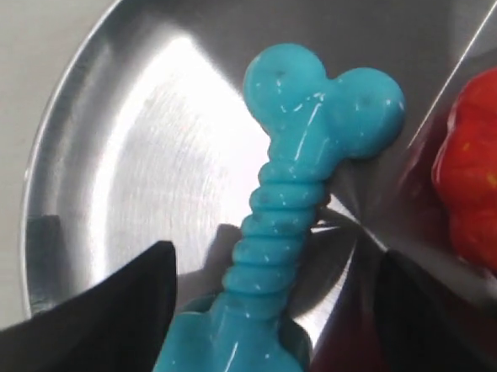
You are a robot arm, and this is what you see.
Which is closest to the gripper fingers — the silver plate at <144, 148> or the turquoise bone at <291, 199>? turquoise bone
Euclidean distance, fingertips → the red-orange toy at <493, 181>? Answer in inches. A rough figure will do. 3
